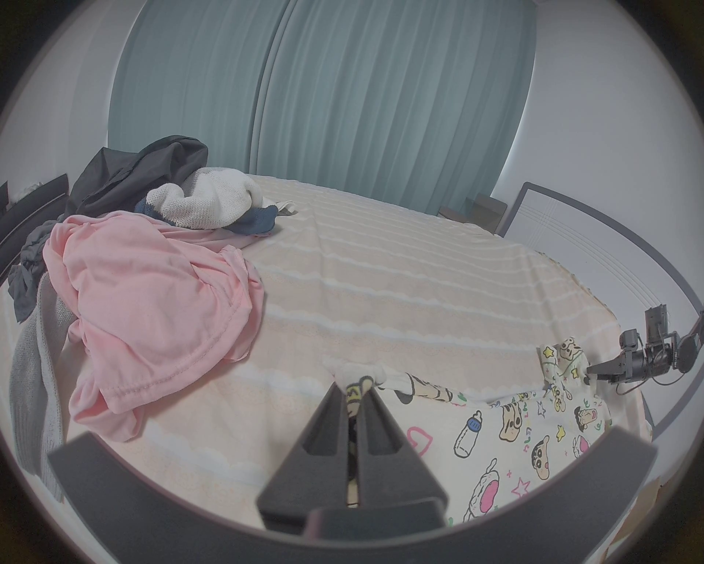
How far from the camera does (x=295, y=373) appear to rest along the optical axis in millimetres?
154

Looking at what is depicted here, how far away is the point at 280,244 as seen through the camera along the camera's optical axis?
0.326 meters

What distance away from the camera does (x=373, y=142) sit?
1.013 meters

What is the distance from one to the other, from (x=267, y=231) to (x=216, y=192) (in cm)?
13.1

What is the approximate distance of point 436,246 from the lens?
552 millimetres

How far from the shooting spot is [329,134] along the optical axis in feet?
3.190

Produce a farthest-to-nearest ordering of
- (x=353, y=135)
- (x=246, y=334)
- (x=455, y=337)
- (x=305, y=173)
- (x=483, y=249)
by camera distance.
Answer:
1. (x=305, y=173)
2. (x=353, y=135)
3. (x=483, y=249)
4. (x=455, y=337)
5. (x=246, y=334)

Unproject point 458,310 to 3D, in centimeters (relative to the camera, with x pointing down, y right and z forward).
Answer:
(4.8, 18.1, 29.4)

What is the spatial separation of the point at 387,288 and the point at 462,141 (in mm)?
1435

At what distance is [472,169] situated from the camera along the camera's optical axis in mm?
1158

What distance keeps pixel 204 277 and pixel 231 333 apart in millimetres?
64

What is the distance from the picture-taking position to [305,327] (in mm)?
198

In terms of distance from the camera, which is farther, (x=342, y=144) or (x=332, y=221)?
(x=342, y=144)

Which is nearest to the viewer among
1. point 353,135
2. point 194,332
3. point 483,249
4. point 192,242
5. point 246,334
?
point 194,332

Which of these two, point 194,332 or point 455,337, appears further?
point 455,337

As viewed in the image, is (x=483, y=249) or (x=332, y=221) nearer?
(x=332, y=221)

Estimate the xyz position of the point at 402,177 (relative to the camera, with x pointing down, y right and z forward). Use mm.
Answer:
(-698, 344, 1156)

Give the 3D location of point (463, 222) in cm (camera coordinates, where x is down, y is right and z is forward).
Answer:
(-42.3, 79.4, 119.7)

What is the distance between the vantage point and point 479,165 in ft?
3.707

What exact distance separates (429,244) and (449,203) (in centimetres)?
109.7

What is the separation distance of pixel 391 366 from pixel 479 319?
0.209 metres

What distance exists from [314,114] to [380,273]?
45.61 inches

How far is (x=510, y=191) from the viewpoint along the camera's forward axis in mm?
1014
